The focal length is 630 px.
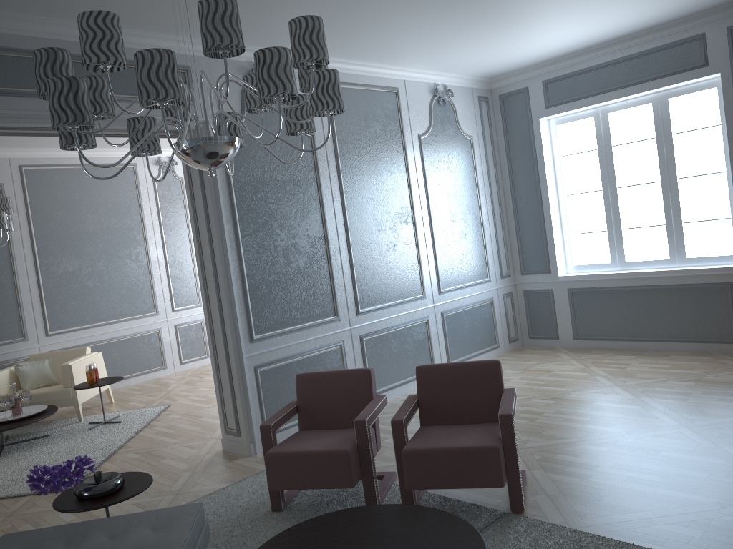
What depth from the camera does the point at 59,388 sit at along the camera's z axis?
5.85 meters

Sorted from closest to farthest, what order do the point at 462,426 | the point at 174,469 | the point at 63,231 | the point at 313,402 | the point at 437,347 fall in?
1. the point at 462,426
2. the point at 313,402
3. the point at 174,469
4. the point at 437,347
5. the point at 63,231

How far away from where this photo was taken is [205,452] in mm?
4430

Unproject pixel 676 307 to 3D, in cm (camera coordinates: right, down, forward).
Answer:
(267, 38, 547)

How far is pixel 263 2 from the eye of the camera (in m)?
3.61

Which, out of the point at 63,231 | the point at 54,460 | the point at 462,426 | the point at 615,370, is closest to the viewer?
the point at 462,426

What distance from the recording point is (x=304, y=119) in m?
2.46

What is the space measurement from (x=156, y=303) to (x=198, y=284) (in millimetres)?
617

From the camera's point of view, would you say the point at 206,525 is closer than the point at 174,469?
Yes

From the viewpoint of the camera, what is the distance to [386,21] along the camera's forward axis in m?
4.20

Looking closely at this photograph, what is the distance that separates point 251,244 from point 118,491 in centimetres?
195

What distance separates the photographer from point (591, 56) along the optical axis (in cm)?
570

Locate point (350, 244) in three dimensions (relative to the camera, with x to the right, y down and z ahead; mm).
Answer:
(-126, -145, 4953)

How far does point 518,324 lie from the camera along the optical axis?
6.57m

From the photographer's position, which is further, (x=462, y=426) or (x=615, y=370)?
(x=615, y=370)

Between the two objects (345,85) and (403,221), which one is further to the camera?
(403,221)

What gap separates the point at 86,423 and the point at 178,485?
2.31m

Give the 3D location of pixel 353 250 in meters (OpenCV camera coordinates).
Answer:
(-0.10, -0.10, 4.99)

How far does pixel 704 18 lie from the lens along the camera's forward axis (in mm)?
5025

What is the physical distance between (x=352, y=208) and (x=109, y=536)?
313 centimetres

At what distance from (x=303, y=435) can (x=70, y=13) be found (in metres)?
2.58

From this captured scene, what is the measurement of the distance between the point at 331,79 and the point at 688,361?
4.27m

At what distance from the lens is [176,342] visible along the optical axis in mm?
7811
